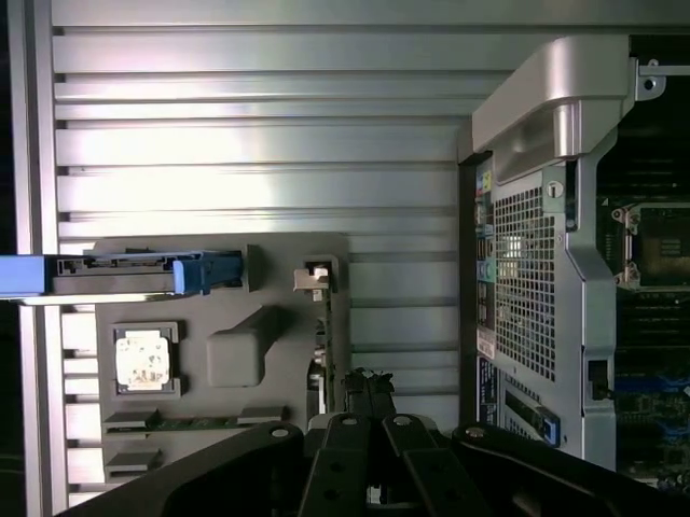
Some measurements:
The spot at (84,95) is 0.0 centimeters above the work surface.
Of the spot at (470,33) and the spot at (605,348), the spot at (470,33) is lower.
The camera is 37.0 centimeters above the work surface.
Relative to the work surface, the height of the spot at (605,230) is 1.6 centimeters.
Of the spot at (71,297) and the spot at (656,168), the spot at (71,297) is higher.
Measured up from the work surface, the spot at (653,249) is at 1.6 centimeters.
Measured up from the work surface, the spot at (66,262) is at 15.4 centimeters.
